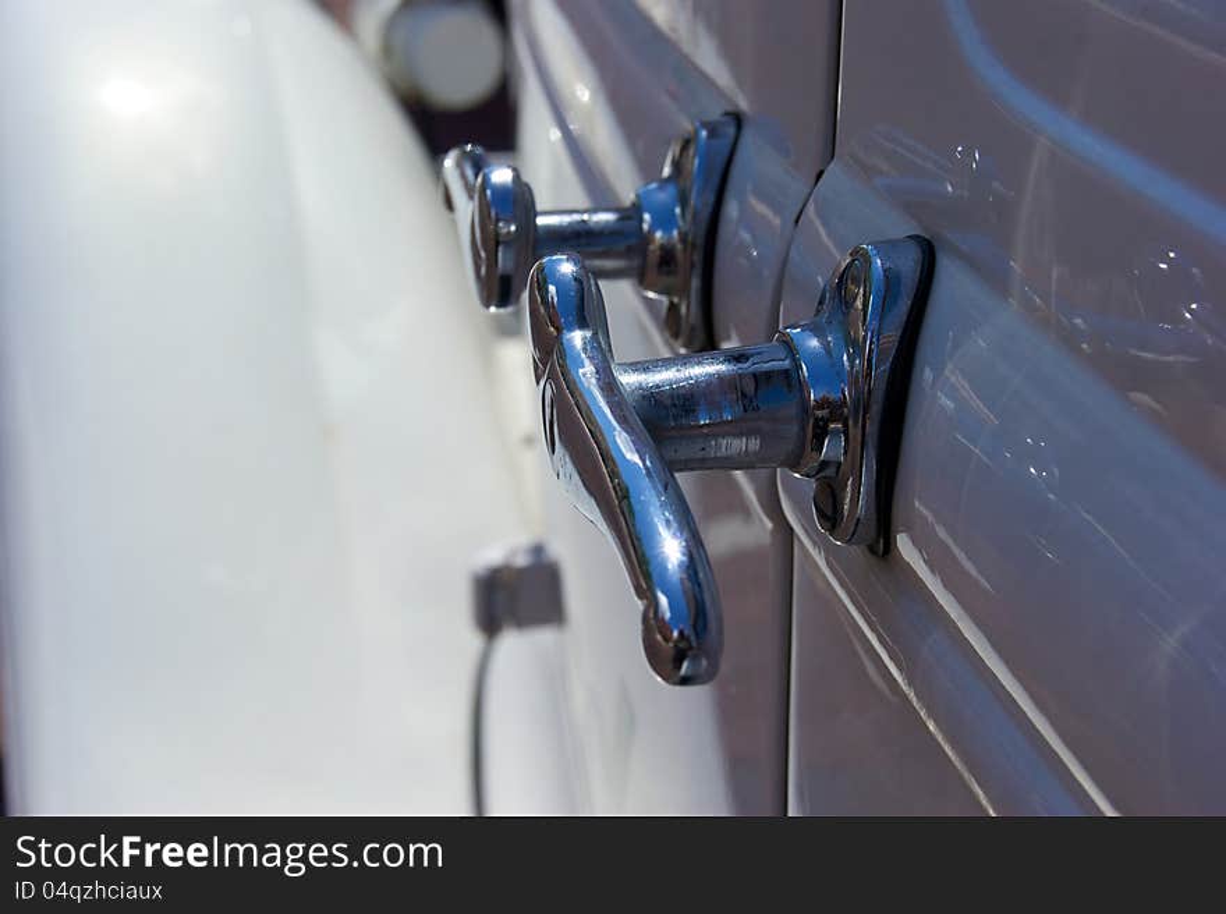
The estimated depth of the curved handle lever at pixel column 725, row 425 from the camera is 0.47 m.
The scene depth at the spot at column 1095, row 399 is 0.39 m.
The scene depth at the spot at column 666, row 630 is 0.42 m.
The spot at column 978, row 155 appears at a camera distance of 0.43 m.
The distance from the camera to the spot at column 1005, row 762 is 0.43 m.
As the crow flies, the spot at column 1095, row 399 to the curved handle lever at pixel column 725, row 425 is 0.10 m.
